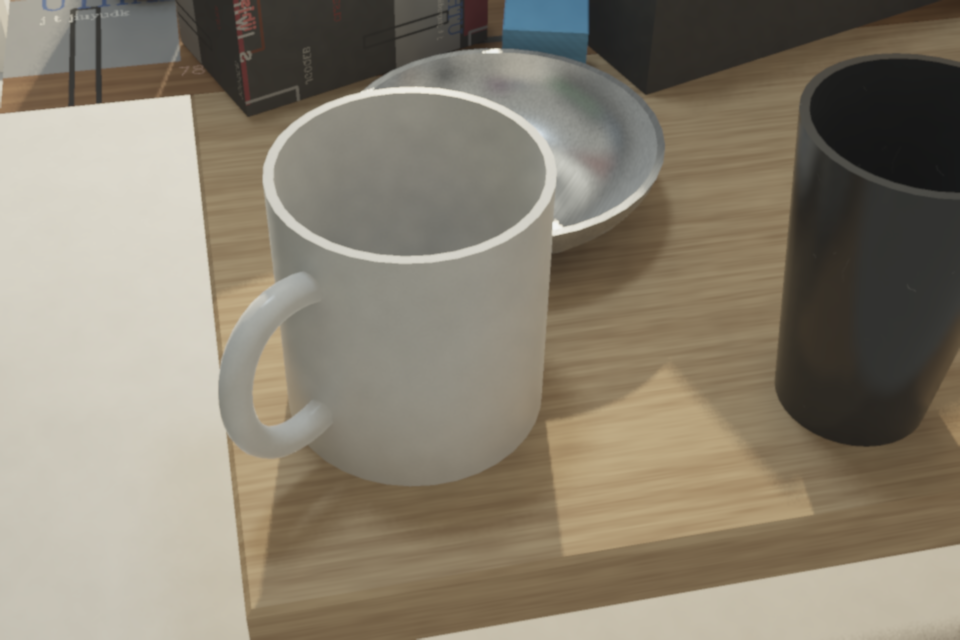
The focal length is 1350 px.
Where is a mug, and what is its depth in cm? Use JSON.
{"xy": [401, 326], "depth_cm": 38.7}
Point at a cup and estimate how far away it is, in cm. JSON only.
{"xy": [872, 248], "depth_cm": 38.7}
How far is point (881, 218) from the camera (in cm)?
37.8
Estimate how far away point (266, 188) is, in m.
0.394
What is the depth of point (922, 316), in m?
0.402
